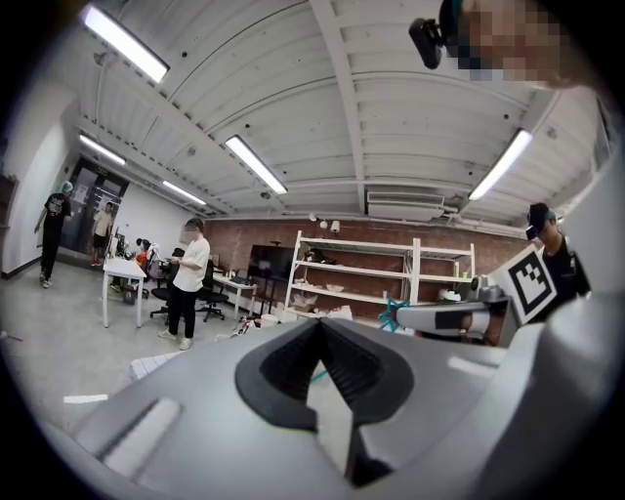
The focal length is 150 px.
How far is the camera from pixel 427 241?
2361mm

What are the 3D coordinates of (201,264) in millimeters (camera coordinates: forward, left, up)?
(1431, 1288, -180)

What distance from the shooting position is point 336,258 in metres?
2.843

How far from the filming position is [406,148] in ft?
4.509

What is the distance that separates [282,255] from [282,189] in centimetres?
123.0

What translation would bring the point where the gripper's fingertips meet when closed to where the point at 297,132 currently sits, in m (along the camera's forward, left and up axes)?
(1.371, 0.213, 1.445)

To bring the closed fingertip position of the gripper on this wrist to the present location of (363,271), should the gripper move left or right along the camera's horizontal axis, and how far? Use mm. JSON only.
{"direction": "right", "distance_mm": 709}

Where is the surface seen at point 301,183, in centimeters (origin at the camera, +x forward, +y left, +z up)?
(240.2, 22.8, 113.0)

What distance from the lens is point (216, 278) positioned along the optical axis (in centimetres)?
295.5

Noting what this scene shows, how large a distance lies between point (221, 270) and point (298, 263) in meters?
2.786

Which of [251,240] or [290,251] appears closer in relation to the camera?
[290,251]

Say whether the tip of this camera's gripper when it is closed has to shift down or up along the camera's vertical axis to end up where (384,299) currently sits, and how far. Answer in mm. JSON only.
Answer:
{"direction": "down", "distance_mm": 693}

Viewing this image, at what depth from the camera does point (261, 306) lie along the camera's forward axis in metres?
2.820

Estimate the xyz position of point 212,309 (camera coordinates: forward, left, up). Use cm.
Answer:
(239.2, 197.8, -118.0)

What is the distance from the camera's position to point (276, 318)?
2.287m

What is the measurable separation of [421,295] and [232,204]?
16.662ft

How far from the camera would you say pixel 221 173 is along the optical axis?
8.063 ft

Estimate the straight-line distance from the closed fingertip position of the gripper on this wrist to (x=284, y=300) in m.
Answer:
3.120

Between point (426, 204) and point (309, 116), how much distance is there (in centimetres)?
204.8

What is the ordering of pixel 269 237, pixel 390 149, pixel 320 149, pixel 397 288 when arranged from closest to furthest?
pixel 390 149 → pixel 320 149 → pixel 397 288 → pixel 269 237

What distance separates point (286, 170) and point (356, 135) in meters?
1.331

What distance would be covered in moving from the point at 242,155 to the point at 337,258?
7.509ft

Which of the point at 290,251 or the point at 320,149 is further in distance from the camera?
the point at 290,251

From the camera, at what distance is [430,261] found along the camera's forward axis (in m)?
2.257

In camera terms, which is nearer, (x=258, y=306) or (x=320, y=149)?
(x=320, y=149)

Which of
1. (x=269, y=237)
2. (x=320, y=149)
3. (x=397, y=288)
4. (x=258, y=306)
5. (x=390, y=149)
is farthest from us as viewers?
(x=269, y=237)

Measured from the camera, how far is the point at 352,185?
232.8 centimetres
